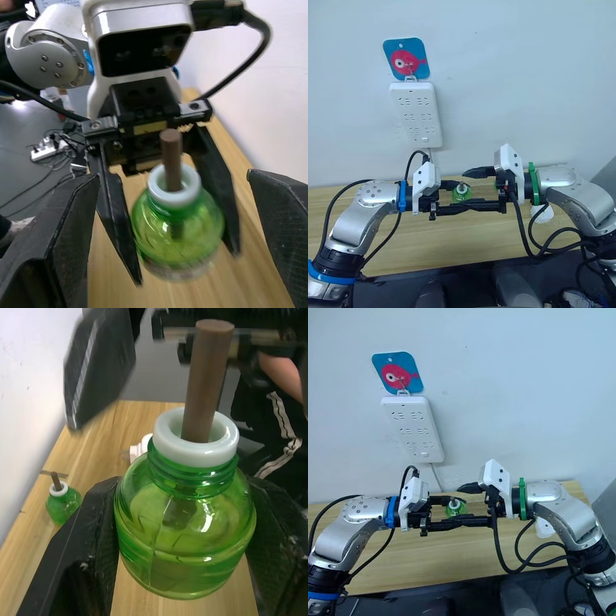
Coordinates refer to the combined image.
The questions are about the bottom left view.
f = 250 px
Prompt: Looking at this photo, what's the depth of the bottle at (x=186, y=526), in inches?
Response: about 2.6 in

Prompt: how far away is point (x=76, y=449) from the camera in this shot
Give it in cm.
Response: about 41.9 cm

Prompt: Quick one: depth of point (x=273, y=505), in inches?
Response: about 2.7 in

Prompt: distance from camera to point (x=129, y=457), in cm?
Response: about 37.8 cm

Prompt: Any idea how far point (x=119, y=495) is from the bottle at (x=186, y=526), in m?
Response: about 0.022 m

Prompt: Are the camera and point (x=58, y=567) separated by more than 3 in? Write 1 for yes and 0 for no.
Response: 0

